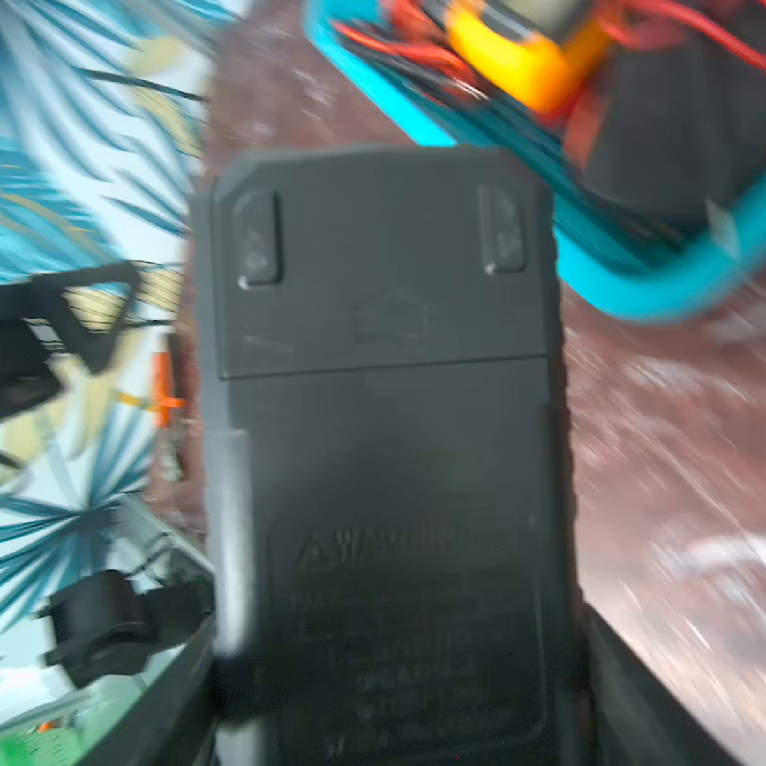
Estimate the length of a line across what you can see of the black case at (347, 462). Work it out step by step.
Real span ≈ 6.1 cm
Edge pixels: (205, 470), (568, 451)
Apparent span = sqrt((568 - 205)^2 + (470 - 451)^2) = 363 px
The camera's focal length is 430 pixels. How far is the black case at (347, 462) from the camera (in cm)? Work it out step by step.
Depth = focal length * real span / apparent span = 430 * 6.1 / 363 = 7.2 cm
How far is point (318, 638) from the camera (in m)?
0.069
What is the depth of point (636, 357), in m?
0.264
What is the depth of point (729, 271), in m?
0.151
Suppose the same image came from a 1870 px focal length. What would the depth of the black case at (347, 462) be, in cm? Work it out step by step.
Depth = focal length * real span / apparent span = 1870 * 6.1 / 363 = 31.4 cm
